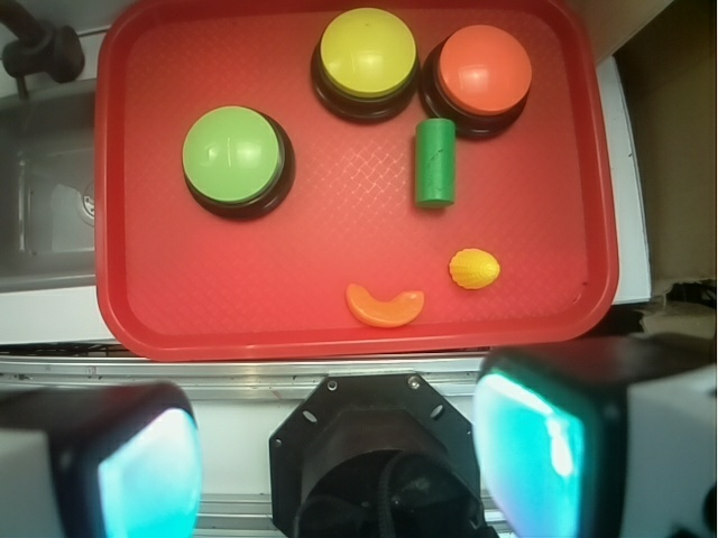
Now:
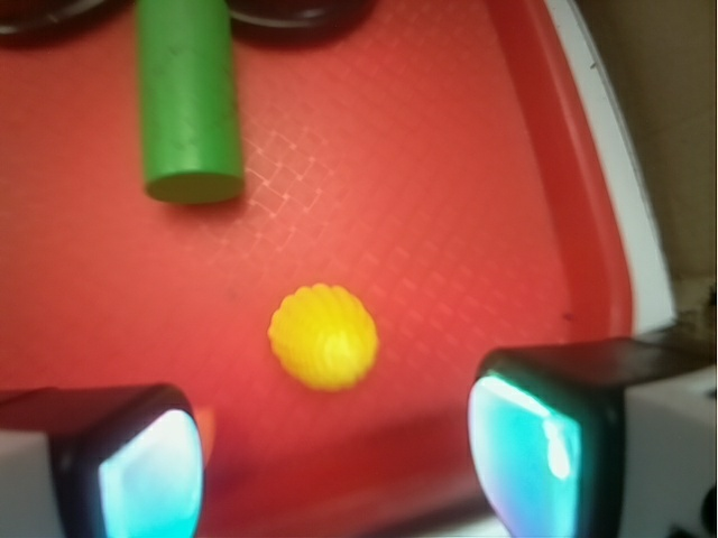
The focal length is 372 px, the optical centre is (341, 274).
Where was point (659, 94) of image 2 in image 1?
[663, 177]
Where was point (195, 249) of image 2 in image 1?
[424, 226]
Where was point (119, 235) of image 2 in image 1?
[395, 216]
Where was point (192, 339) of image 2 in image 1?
[418, 262]
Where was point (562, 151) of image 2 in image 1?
[596, 204]
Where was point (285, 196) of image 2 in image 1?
[462, 209]
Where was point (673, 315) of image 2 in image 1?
[650, 297]
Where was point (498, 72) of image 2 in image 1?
[572, 158]
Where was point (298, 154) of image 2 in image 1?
[471, 191]
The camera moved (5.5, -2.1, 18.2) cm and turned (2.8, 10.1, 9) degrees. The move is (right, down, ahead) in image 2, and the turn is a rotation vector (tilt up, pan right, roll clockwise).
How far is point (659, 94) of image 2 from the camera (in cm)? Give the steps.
In image 1: (663, 177)
Lens distortion: too large to triangulate
Depth ≈ 15.5 cm
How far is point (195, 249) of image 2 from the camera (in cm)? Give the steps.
In image 1: (424, 226)
Lens distortion: small
With the camera's turn undone = (424, 226) rotated by (-2.8, -10.1, -9) degrees = (350, 238)
Parallax in x = 350 - 195 = 155 px
Pixels from centre = 350 - 341 = 9 px
Depth = (focal length * move right - pixels from centre * move ahead) / parallax = (372 * 5.5 - 9 * 18.2) / 155 = (2046 - 163.8) / 155 = 1882.2 / 155 = 12.1 cm
